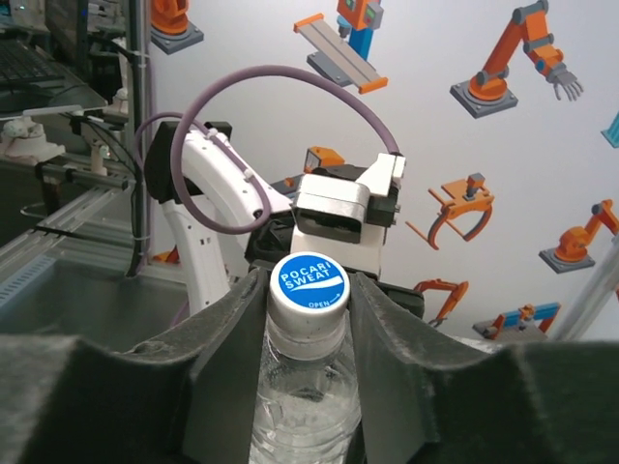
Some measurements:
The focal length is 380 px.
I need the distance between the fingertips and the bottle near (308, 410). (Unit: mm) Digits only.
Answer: 61
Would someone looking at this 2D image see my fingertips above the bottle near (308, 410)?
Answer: yes
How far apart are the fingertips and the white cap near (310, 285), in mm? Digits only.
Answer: 15
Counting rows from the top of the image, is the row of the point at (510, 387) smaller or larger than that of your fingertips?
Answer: larger
